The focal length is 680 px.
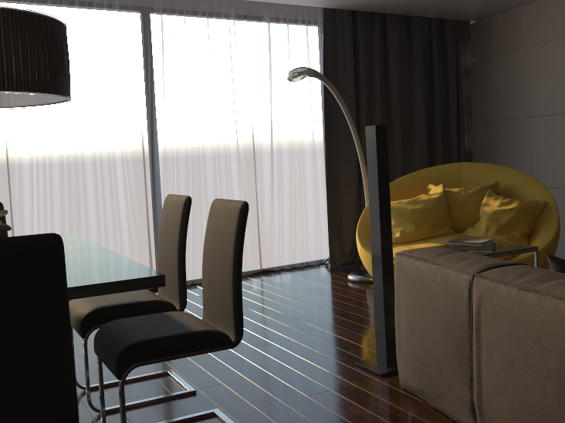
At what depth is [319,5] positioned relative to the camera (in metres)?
6.17

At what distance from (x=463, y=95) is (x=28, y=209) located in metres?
4.62

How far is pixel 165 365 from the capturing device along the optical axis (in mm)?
3864

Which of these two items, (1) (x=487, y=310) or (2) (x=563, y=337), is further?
(1) (x=487, y=310)

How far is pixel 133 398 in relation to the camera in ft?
11.0

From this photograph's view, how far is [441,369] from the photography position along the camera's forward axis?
2.77m

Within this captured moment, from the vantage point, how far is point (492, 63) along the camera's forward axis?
7.08m

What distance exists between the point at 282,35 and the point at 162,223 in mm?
3569

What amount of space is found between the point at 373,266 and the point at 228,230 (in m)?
1.08

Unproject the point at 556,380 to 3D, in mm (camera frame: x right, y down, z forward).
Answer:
(841, 520, 2078)

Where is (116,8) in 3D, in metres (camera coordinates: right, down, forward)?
(-1.40, -1.72, 5.73)

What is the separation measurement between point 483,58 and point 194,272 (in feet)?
12.6

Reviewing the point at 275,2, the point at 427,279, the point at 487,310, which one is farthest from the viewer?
the point at 275,2

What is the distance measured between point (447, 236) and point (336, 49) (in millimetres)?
2443

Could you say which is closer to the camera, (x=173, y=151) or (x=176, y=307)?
(x=176, y=307)

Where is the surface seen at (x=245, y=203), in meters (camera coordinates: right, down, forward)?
(-0.15, -0.03, 2.71)

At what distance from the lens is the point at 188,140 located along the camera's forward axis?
20.0ft

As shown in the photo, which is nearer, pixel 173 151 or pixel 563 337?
pixel 563 337

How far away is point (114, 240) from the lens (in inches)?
229

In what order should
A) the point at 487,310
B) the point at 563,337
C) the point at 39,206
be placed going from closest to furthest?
the point at 563,337, the point at 487,310, the point at 39,206

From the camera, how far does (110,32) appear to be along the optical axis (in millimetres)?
5689

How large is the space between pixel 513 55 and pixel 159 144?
363 cm

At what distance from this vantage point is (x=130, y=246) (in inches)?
231
